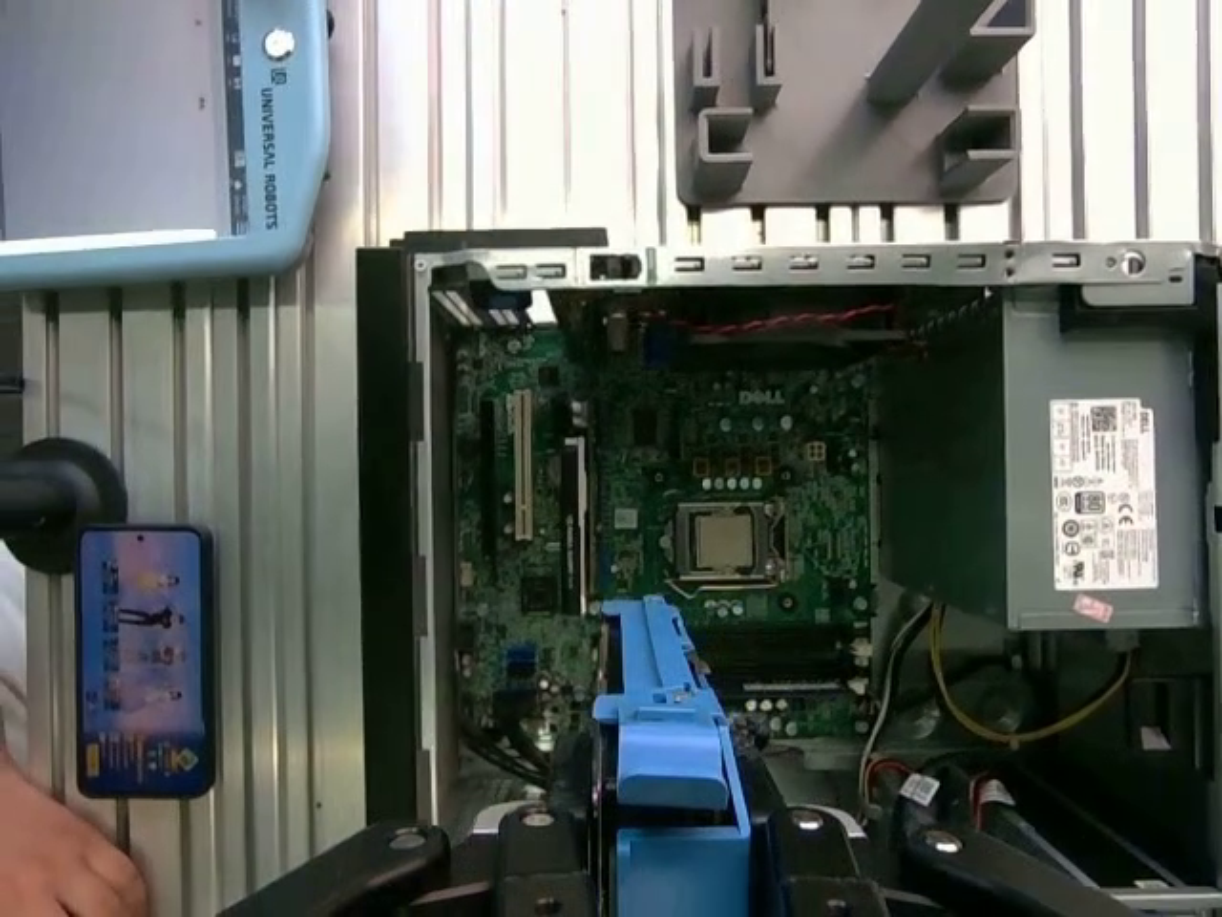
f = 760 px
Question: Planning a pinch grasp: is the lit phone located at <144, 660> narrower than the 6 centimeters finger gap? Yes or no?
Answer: no

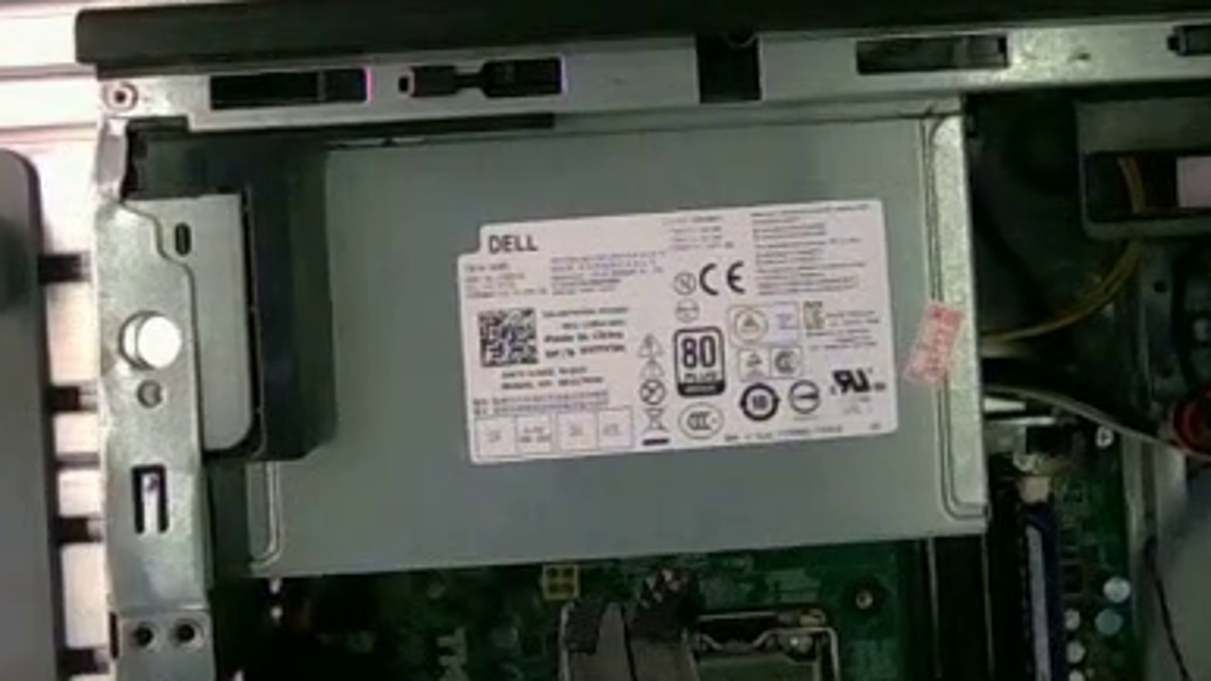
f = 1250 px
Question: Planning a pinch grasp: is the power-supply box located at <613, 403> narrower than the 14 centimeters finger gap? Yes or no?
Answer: yes

